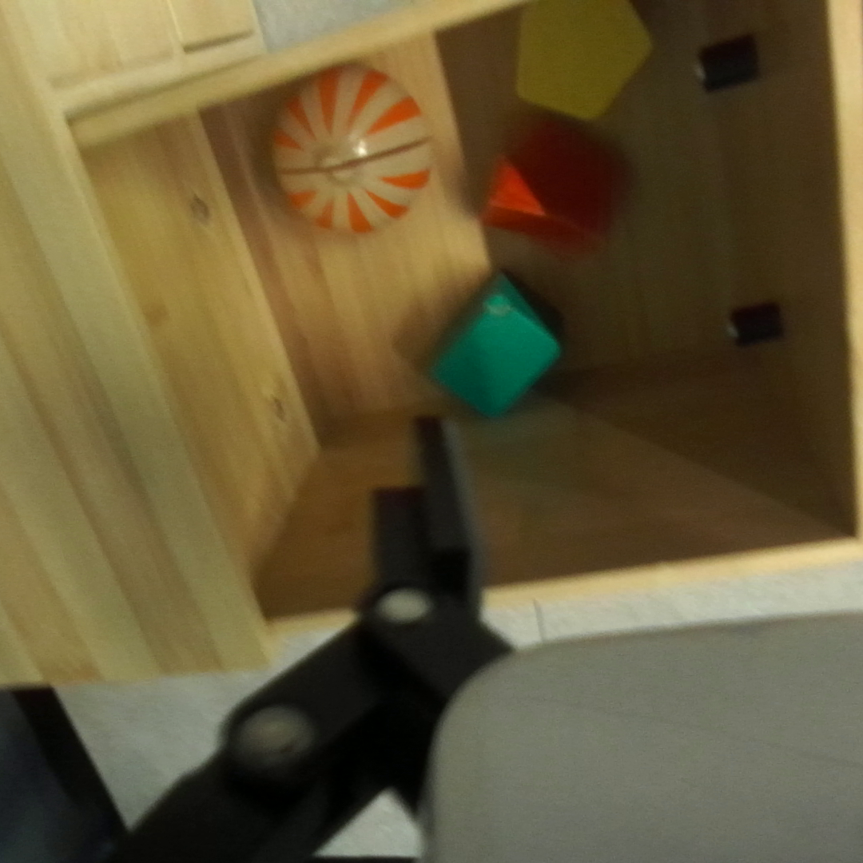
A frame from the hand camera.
How much distance separates the camera from the striped ball? I need it in millimetres. A rough figure will do. Number only.
Answer: 282
How wide is the teal block at x=497, y=348 where the fingers would close on it? I need it in millimetres. A rough figure will do. Number only.
Answer: 45
How far is the red block at x=559, y=185 from the teal block at x=497, y=348? I need it in millimetres. A rough figure will do. Number only.
Answer: 61
hey which is further back, the teal block at x=497, y=348 or the yellow block at x=583, y=56
Answer: teal block
Give an estimate of the distance between the striped ball at x=351, y=149 and the open drawer at x=708, y=497. I need it in millimetres. A rough figure will do. Number only.
Answer: 155
